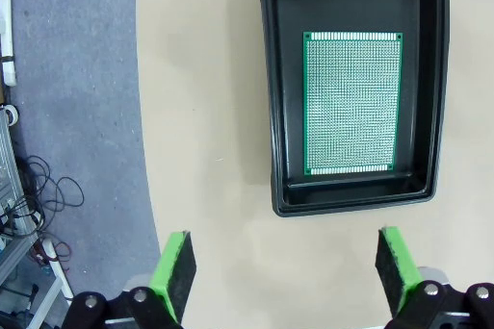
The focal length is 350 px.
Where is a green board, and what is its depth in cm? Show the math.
Location: (352, 68)
Edges: (304, 103), (398, 103)
Apparent size = 398 - 304 = 94 px
Actual size: about 7.8 cm
Distance = focal length * actual size / apparent size = 350 * 7.8 / 94 = 29.0 cm
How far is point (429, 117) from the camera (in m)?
0.260
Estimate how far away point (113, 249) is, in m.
1.358
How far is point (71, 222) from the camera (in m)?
1.303
